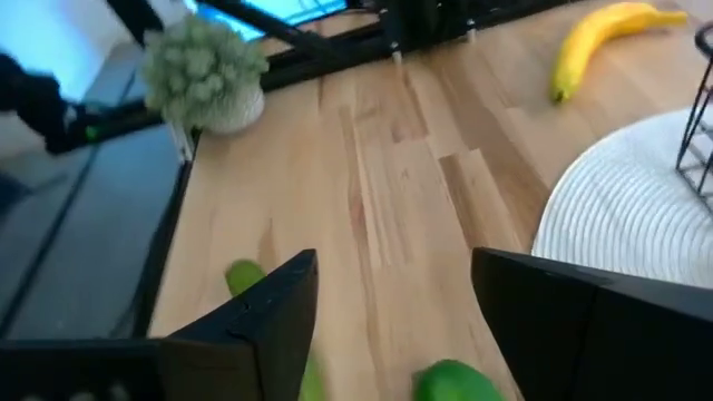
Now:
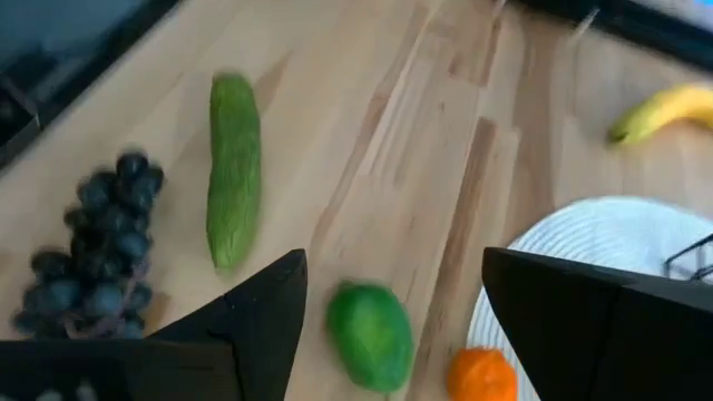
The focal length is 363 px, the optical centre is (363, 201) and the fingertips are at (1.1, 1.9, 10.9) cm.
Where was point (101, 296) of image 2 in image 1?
out of view
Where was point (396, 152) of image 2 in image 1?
[392, 234]
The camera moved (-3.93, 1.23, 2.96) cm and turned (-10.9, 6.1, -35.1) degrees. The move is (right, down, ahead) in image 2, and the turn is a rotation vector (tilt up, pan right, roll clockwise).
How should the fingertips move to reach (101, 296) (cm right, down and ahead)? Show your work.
Same point in image 1: out of view, so can't triangulate
Depth by eye ≈ 18.8 cm
Right of the camera ≈ -13.8 cm
Down from the camera ≈ 5.0 cm
Offset = (right, down, depth) - fingertips = (-13.8, 5.0, 18.8) - (1.1, 1.9, 10.9) = (-14.9, 3.1, 7.9) cm
Would the fingertips close on that exact spot? no
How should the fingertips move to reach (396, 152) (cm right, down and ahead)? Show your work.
Same point in image 1: (392, 234)
Lens distortion: small
Corrected for the turn = (392, 234) rotated by (10.9, -6.1, 35.1) degrees = (352, 168)
Parallax in x = 352 - 396 = -44 px
Pixels from centre = 352 - 363 = -11 px
Depth = (focal length · move right - pixels from centre · move ahead) / parallax = (363 · (-3.93) - (-11) · 2.96) / (-44) = (-1426.59 - (-32.56)) / (-44) = -1394.03 / (-44) = 31.7 cm
Right of the camera = (x - centre x) · depth / focal length = (396 - 363) · 31.7 / 363 = 2.9 cm
Down from the camera = (y - centre y) · depth / focal length = (152 - 201) · 31.7 / 363 = -4.3 cm
Offset = (right, down, depth) - fingertips = (2.9, -4.3, 31.7) - (1.1, 1.9, 10.9) = (1.8, -6.2, 20.8) cm
Would the fingertips close on that exact spot? no
